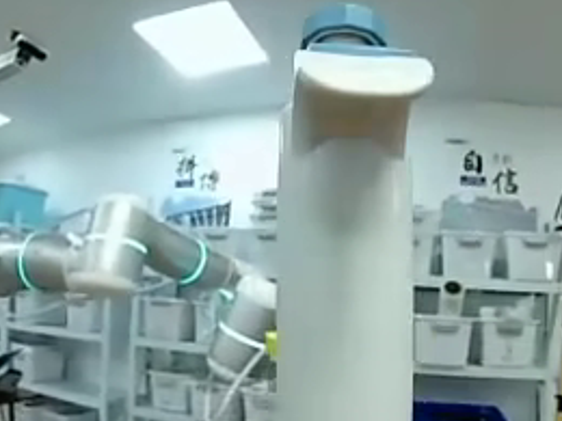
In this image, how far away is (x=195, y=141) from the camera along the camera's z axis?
341.9cm

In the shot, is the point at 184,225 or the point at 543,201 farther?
the point at 184,225

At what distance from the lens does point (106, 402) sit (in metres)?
2.534

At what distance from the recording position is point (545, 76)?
2.310 meters

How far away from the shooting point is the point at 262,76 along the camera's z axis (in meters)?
2.907

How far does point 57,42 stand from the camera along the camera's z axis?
8.105 feet

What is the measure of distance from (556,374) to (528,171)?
1.319 meters

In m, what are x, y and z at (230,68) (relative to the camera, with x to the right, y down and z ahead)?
(-0.339, -0.922, 2.828)

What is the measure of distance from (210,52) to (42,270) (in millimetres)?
2075

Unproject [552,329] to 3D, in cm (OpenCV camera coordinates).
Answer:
(148.2, 60.0, 212.1)

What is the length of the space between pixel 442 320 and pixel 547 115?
66.74 inches

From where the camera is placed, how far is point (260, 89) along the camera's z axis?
307.9 cm

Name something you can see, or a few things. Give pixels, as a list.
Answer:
- slim white plastic pipette [344, 391]

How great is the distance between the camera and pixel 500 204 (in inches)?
100.12

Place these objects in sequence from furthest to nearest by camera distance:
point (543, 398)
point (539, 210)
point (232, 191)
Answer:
point (232, 191) > point (539, 210) > point (543, 398)

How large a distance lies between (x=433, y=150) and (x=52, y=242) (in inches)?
96.40

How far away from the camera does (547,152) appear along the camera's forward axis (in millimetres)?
2538

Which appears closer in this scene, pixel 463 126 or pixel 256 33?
pixel 256 33
